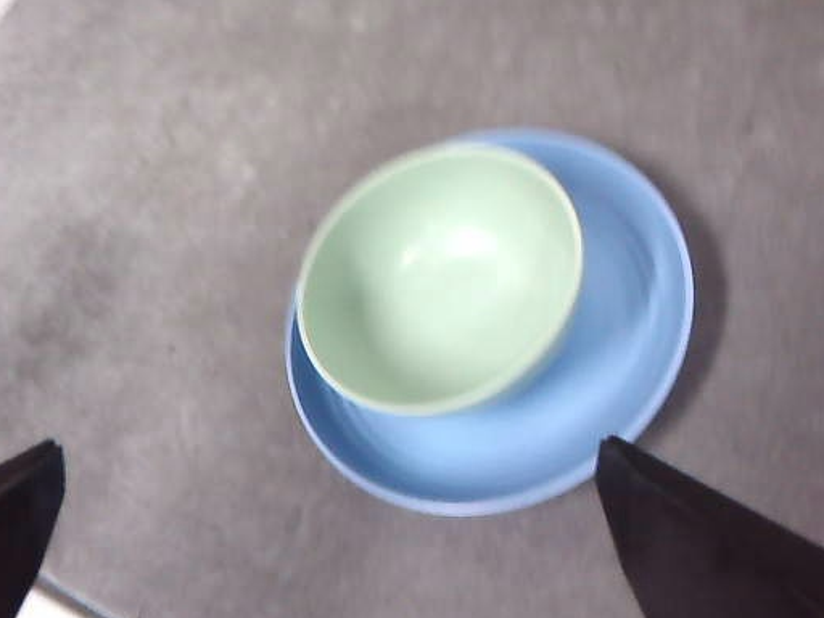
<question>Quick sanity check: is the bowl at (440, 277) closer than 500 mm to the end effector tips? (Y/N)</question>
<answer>Y.</answer>
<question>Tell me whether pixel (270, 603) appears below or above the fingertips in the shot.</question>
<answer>Below.</answer>
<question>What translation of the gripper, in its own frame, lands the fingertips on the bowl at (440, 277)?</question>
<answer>Right: 0.059 m / down: 0.064 m / forward: 0.262 m.</answer>
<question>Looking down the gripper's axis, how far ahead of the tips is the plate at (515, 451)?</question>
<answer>0.175 m.</answer>
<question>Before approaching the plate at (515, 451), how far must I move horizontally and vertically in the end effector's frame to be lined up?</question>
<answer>Right: 0.083 m / down: 0.116 m.</answer>
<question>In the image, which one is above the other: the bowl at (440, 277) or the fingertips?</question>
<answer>The bowl at (440, 277).</answer>
